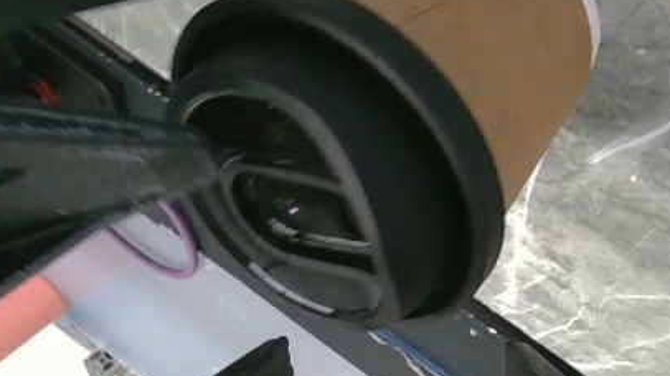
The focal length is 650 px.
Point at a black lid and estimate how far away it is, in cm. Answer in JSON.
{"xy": [358, 198], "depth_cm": 12.4}
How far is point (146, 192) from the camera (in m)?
0.127
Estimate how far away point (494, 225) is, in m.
0.140
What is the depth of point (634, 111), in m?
0.204
